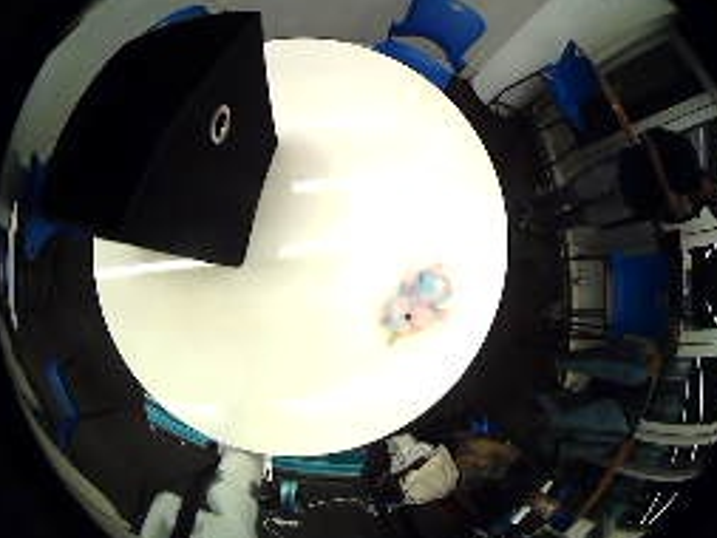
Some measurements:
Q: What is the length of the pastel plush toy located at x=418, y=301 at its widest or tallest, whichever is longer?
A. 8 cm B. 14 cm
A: B
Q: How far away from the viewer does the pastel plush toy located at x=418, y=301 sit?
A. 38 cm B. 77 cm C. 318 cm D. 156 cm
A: A
